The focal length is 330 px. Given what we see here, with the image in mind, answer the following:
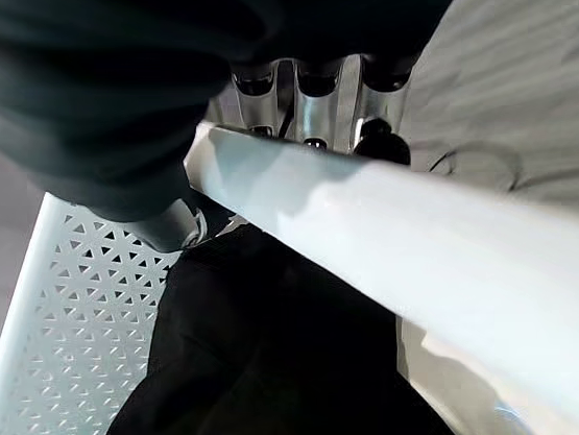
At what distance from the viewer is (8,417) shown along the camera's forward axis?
7.96 inches

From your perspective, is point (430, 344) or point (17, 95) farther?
point (430, 344)

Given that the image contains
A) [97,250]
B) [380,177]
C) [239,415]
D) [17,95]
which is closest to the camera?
[17,95]

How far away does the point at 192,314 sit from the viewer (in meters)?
0.159

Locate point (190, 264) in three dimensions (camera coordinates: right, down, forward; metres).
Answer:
(-0.061, 0.028, 0.196)

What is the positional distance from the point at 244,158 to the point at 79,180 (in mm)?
47

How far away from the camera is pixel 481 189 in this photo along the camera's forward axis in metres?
0.063

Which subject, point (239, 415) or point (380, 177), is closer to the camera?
point (380, 177)

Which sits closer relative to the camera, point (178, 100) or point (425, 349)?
point (178, 100)

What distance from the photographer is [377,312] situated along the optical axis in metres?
0.156

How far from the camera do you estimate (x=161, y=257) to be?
0.725 ft

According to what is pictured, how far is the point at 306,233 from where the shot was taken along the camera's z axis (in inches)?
3.26

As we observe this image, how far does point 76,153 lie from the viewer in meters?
0.053

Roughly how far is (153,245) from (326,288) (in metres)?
0.089

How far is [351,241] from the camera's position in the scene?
7.4 cm

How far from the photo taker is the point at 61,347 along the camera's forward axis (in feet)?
0.698

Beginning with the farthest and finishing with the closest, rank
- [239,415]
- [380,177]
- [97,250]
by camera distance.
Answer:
[97,250], [239,415], [380,177]

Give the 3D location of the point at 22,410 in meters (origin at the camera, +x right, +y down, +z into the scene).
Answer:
(-0.181, 0.130, 0.207)

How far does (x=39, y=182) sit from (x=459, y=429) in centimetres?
16.7

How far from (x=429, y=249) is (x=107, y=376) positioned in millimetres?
261

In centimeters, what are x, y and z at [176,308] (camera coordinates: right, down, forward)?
(-6.2, 4.9, 17.3)

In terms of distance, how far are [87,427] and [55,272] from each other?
0.132m
